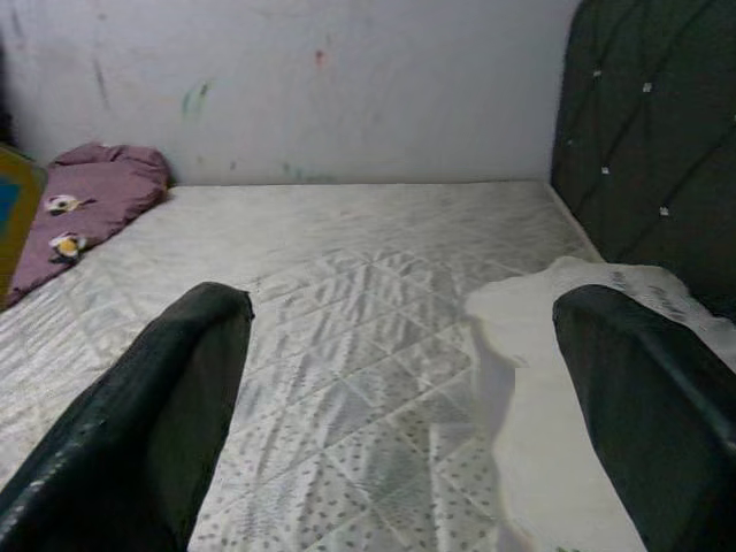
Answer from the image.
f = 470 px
Operator: farther from camera: the point at (305,389) or the point at (424,308)?
Robot: point at (424,308)
Operator: I need to know which is nearer the camera, the point at (500,361) or the point at (382,378).
Robot: point at (500,361)
Operator: how about the point at (305,408), is it farther than 50 centimeters from the camera
Reply YES or NO.
Robot: YES
Operator: What's the z-distance of the point at (110,377) from the camera (centimetres)? Roughly is fine. Leave out the unit.
Robot: 6
Operator: I want to know how far the point at (500,361) is from the point at (424,308). Answer in centimetres. Roughly is fine. Leave out the unit.
Robot: 31
Operator: Determine the distance from the point at (110,377) to the point at (305,389). Answer in centimetres. Roughly is fine. Leave out the unit.
Robot: 65
Operator: Range to the point at (17,398) (centimetres)? Roughly is fine. Leave out the unit.
Robot: 72
Operator: Compute the norm of the vector from the point at (305,408) to the point at (17,398). Answer in centimetres. Roughly is fine. Leave out the unit.
Robot: 45
